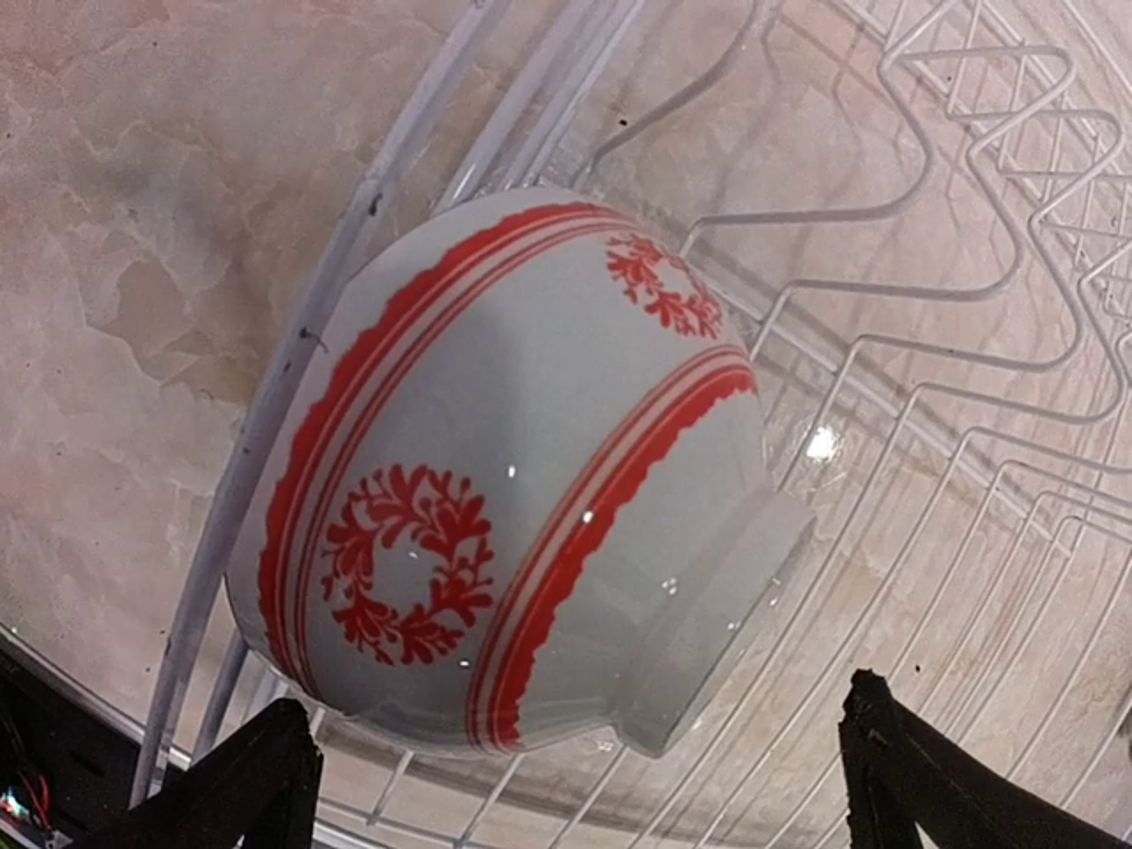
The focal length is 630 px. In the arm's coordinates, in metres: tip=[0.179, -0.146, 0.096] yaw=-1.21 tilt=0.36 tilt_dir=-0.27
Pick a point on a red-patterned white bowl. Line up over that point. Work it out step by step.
Red-patterned white bowl: pixel (517, 535)
Going straight down, the gripper lands at: (505, 547)
Gap right in the image: about -0.010 m
Gap up in the image: about 0.041 m
Image right, in the arm's axes = (cos(yaw), sin(yaw)) = (cos(-1.21), sin(-1.21)) = (0.353, -0.936)
Image up, in the arm's axes = (-sin(yaw), cos(yaw)) = (0.936, 0.353)
Move = gap right * image right + gap up * image up = -0.010 * (0.353, -0.936) + 0.041 * (0.936, 0.353) = (0.035, 0.024) m
New position = tip + move = (0.179, -0.146) + (0.035, 0.024) = (0.214, -0.122) m
Distance to move = sqrt(0.035^2 + 0.024^2) = 0.042 m
Lined up already (within 0.02 m)? 0.042 >= 0.02, so no
